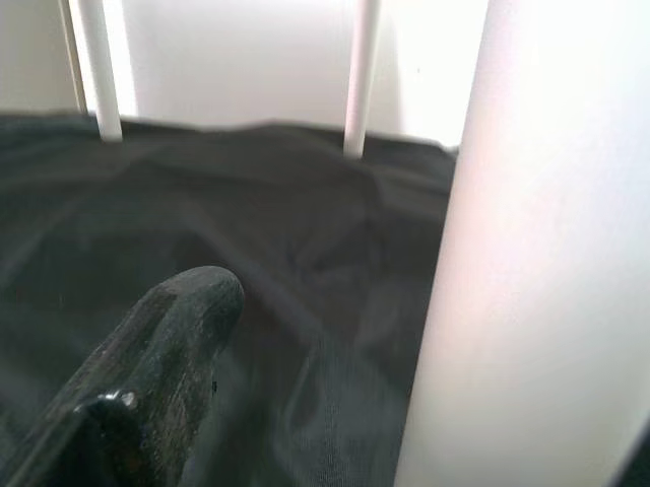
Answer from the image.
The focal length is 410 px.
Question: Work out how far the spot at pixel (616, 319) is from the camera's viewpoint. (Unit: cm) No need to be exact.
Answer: 6 cm

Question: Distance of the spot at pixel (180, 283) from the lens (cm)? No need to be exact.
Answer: 8 cm

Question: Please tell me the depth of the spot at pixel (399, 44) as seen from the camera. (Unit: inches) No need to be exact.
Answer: 25 in

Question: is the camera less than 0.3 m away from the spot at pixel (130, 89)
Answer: no

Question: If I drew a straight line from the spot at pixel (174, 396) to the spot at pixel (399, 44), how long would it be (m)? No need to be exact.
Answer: 0.68 m

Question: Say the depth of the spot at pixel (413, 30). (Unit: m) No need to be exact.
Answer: 0.64 m

